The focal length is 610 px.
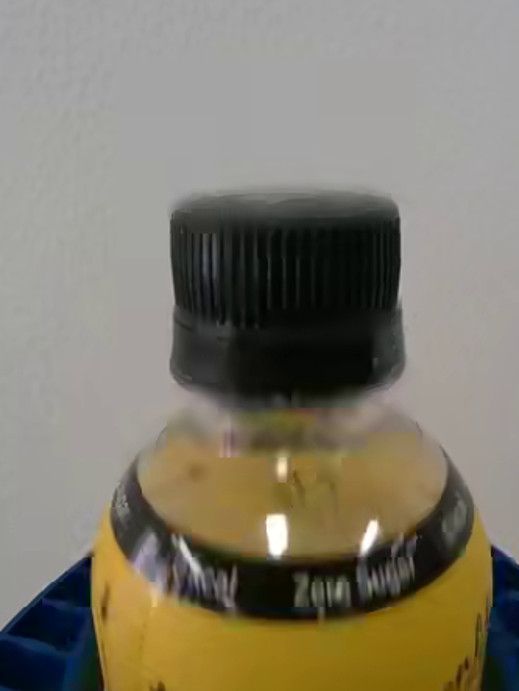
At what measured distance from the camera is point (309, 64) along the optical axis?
23.9 cm

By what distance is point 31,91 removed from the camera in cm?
24.9

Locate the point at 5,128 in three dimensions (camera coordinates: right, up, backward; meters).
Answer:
(-0.103, 0.088, -0.254)

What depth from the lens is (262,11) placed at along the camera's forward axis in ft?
0.771

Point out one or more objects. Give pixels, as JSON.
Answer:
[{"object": "yellow-label bottle", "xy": [293, 640]}]

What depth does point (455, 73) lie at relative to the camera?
0.237 metres

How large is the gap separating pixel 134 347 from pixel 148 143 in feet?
0.287

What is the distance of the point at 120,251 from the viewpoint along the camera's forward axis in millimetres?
265

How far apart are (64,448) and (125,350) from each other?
59mm

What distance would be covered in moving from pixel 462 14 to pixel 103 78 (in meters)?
0.141

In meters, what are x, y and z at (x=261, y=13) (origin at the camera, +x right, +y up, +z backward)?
(0.001, 0.127, -0.235)

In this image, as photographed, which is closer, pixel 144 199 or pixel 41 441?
pixel 144 199

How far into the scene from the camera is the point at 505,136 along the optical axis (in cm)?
24.2

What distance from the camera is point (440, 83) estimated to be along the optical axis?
0.238 meters

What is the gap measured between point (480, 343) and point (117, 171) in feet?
0.566

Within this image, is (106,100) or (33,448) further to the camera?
(33,448)

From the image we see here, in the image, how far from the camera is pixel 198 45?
0.787 feet
